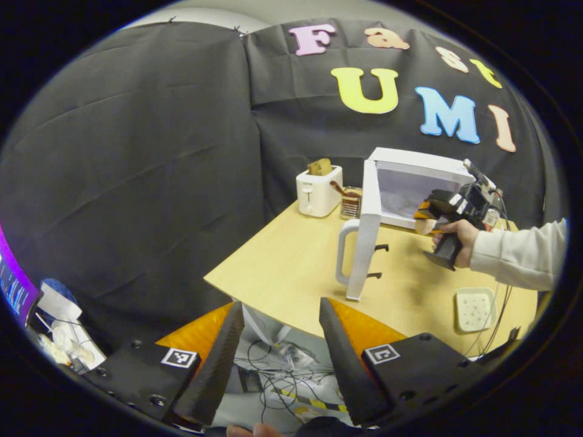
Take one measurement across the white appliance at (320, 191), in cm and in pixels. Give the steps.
Real span ≈ 16.2 cm
Opposite edges: (296, 193), (336, 190)
Apparent span = √((336 − 296)² + (193 − 190)²) = 40 px
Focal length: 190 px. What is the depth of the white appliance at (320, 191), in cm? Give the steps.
Distance from the camera = focal length × real span ÷ apparent span = 190 × 16.2 ÷ 40 = 77.0 cm
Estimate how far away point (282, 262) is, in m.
0.577
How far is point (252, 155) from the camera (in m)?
1.059
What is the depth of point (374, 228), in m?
0.288
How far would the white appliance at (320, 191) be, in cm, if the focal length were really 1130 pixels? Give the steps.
Distance from the camera = focal length × real span ÷ apparent span = 1130 × 16.2 ÷ 40 = 457.6 cm
